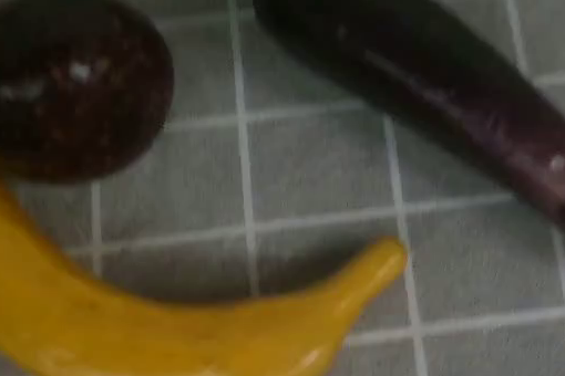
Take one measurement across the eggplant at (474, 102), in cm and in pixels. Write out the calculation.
Physical size ≈ 3.3 cm
Opposite edges: (444, 147), (504, 59)
Size in the image = √((504 − 444)² + (147 − 59)²) = 107 px
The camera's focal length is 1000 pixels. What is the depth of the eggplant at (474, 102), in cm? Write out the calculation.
Depth = focal length × physical size ÷ size in the image = 1000 × 3.3 ÷ 107 = 30.8 cm
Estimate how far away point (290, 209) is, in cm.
32.0
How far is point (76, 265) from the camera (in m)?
0.30
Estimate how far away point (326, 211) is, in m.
0.32
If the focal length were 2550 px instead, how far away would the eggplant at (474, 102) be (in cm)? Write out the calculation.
Depth = focal length × physical size ÷ size in the image = 2550 × 3.3 ÷ 107 = 78.6 cm
